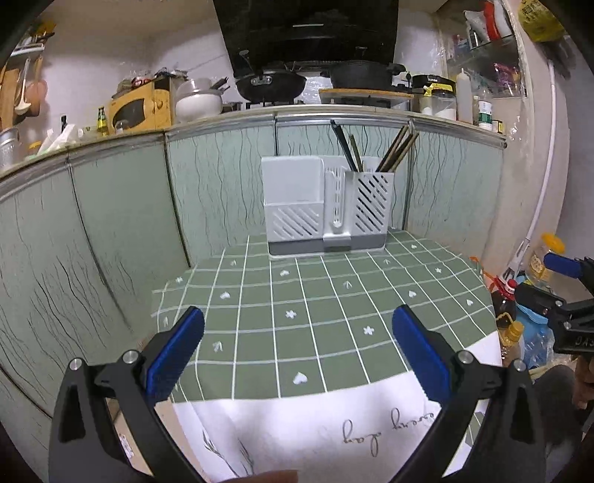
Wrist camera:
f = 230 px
**Which lies at the greater depth: the yellow appliance at pixel (139, 108) or the pale green cabinet panels at pixel (123, 230)?**
yellow appliance

**Which lies at the greater depth: the point at (297, 149) or the white utensil holder at pixel (327, 207)?**
point at (297, 149)

**Which lies at the greater depth: the green checked tablecloth at pixel (316, 308) or the point at (406, 327)?**
green checked tablecloth at pixel (316, 308)

**Which lies at the greater depth: the point at (368, 232) or the point at (396, 277)?**
point at (368, 232)

**Which lies at the greater depth: the chopsticks at pixel (395, 148) or the point at (172, 251)?**
point at (172, 251)

**Which lies at the greater depth: the point at (389, 229) or the point at (254, 265)?**
point at (389, 229)

